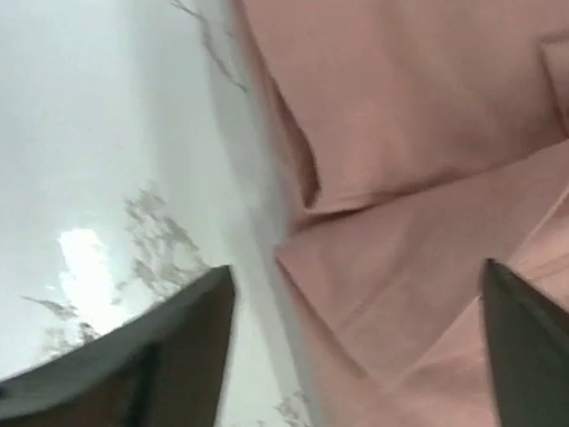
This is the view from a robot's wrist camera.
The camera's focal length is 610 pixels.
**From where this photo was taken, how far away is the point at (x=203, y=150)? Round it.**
approximately 9 inches

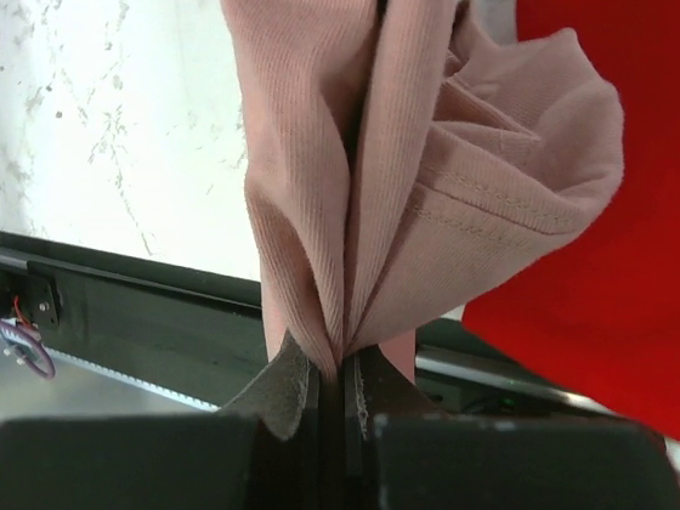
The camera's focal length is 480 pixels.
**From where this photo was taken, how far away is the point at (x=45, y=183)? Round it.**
approximately 20 inches

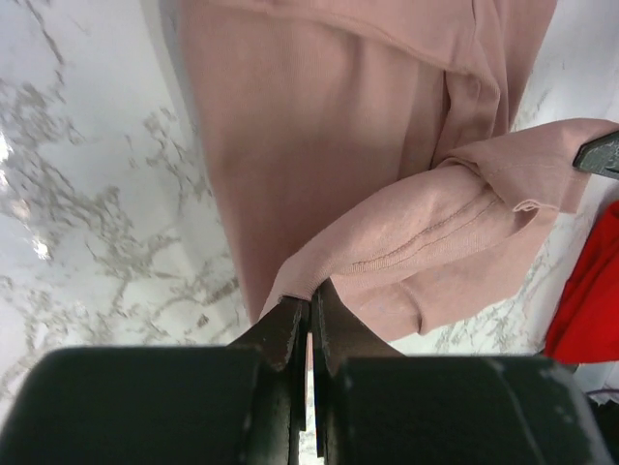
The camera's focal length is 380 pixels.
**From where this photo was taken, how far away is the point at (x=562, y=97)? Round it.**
approximately 11 inches

